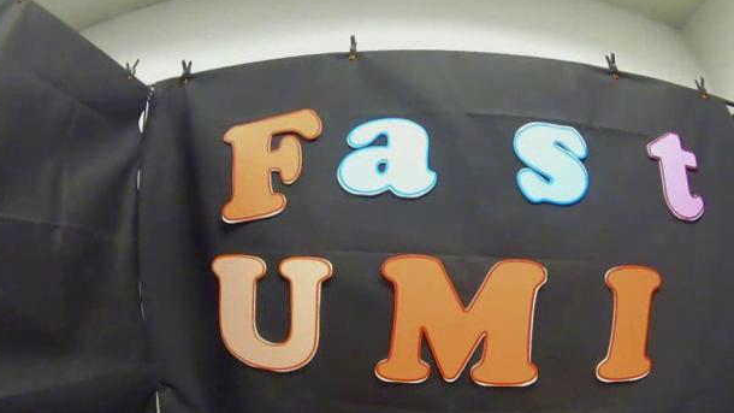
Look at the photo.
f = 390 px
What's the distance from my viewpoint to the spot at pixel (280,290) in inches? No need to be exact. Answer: 34 inches
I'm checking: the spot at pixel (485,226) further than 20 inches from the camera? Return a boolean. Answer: true
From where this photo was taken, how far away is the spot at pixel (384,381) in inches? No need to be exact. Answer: 30 inches
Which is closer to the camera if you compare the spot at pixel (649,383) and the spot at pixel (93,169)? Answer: the spot at pixel (649,383)
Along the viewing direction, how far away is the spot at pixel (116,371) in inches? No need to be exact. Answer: 27 inches
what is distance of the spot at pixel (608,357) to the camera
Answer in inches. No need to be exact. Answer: 27 inches
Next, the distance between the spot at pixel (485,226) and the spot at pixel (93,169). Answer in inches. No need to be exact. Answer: 38 inches
